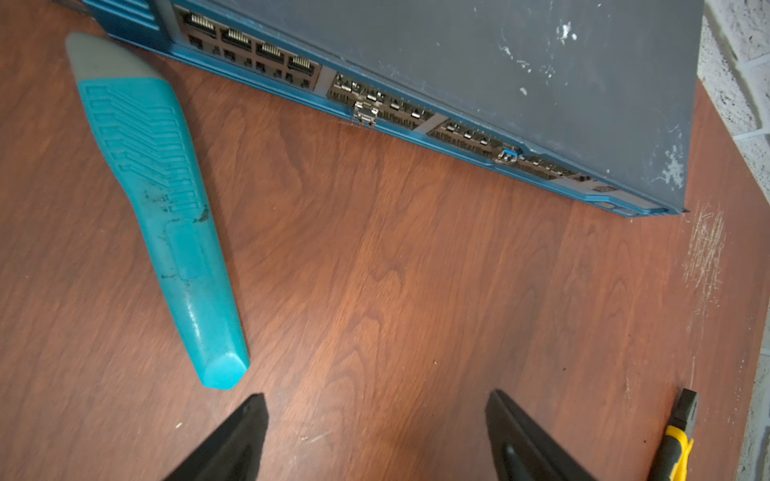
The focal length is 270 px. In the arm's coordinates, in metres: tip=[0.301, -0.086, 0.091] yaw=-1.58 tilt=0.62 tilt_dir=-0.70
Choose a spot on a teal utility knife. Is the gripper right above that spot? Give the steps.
Teal utility knife: pixel (166, 215)
Where the gripper would land: (326, 335)
Error right in the image ≈ -0.077 m
Error up in the image ≈ 0.065 m
Image right, in the arm's axes = (cos(yaw), sin(yaw)) = (cos(-1.58), sin(-1.58)) = (-0.009, -1.000)
Image up, in the arm's axes = (-sin(yaw), cos(yaw)) = (1.000, -0.009)
Move = error right × image right + error up × image up = -0.077 × (-0.009, -1.000) + 0.065 × (1.000, -0.009) = (0.066, 0.076) m
Goal = tip + move = (0.301, -0.086) + (0.066, 0.076) = (0.367, -0.010) m
Distance to move = √(0.066² + 0.076²) = 0.101 m
Lined up (within 0.02 m)? 0.101 ≥ 0.02, so no
